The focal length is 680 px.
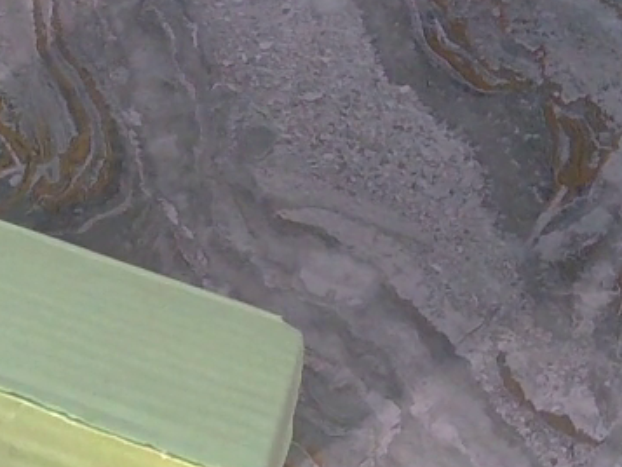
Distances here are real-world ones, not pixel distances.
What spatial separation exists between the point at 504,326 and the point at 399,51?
9.4 cm

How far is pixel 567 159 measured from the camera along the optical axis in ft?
0.74

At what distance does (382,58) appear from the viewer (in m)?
0.23

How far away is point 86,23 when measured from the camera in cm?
22.4

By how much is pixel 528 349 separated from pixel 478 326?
17 millimetres

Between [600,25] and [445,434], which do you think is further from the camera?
[600,25]

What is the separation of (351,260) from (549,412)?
76mm

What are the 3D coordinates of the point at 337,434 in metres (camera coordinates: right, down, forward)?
(0.008, 0.062, 0.206)

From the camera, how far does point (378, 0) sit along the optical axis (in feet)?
0.76

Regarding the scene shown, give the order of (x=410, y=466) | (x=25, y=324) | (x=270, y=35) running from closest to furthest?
(x=25, y=324) → (x=410, y=466) → (x=270, y=35)

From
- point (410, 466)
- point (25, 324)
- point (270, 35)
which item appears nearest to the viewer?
point (25, 324)

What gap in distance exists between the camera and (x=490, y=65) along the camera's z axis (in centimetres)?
23.0

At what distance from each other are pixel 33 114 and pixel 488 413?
173mm

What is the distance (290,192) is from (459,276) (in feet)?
0.19

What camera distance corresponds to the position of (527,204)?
0.22 m

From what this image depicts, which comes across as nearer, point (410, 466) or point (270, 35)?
point (410, 466)

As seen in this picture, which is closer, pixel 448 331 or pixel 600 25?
pixel 448 331

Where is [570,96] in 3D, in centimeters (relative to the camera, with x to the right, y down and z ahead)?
(8.2, -4.3, 23.0)

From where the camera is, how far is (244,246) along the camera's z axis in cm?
21.4

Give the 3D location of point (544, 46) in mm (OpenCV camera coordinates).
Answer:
(75, -60, 232)

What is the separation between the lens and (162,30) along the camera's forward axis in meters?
0.23

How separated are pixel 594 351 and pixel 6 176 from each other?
7.61 inches

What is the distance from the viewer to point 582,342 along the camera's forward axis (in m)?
0.22
